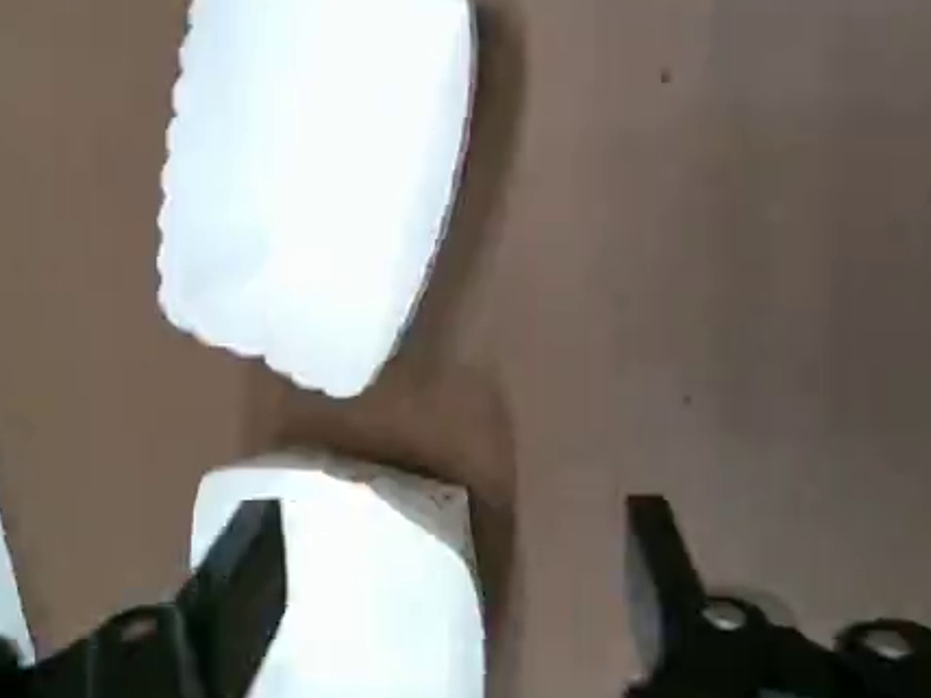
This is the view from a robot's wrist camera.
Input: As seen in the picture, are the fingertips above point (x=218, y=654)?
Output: Yes
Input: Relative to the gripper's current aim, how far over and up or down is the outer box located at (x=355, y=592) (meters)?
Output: Left: 0.043 metres; down: 0.082 metres
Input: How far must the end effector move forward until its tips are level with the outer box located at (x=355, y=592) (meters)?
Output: 0.116 metres
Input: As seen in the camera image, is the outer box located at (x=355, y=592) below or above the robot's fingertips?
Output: Below
